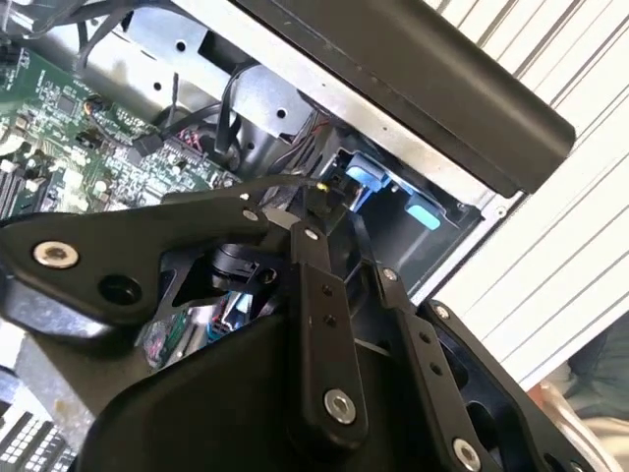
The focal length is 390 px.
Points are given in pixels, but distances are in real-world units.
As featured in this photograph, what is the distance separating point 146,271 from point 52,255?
0.01m

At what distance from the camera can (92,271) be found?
67 millimetres

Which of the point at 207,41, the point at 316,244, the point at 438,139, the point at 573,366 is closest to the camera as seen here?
the point at 316,244

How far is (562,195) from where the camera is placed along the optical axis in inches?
13.07

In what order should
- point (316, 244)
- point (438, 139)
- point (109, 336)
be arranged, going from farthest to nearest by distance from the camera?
point (438, 139), point (316, 244), point (109, 336)

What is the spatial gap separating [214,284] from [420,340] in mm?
54

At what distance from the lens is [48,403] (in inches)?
2.47

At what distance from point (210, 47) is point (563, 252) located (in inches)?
13.50

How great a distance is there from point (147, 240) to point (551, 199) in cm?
35.1

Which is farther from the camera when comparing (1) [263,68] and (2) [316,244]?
(1) [263,68]

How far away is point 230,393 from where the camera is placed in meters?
0.07

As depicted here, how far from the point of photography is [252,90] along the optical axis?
0.682ft

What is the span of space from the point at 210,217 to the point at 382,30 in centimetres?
8.8

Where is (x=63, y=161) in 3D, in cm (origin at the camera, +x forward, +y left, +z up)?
(30.3, 19.7, 5.8)

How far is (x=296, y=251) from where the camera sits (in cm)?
11.0

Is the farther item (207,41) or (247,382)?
(207,41)

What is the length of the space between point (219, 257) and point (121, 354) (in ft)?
0.14

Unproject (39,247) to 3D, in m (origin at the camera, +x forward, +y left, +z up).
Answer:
(0.065, 0.046, -0.002)

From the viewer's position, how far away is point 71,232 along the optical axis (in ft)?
0.23

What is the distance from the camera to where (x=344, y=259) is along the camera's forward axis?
13.8 cm

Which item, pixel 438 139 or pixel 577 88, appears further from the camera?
pixel 577 88

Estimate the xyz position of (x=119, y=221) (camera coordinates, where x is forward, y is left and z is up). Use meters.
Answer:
(0.080, 0.040, 0.003)

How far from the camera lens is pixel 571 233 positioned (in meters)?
0.35
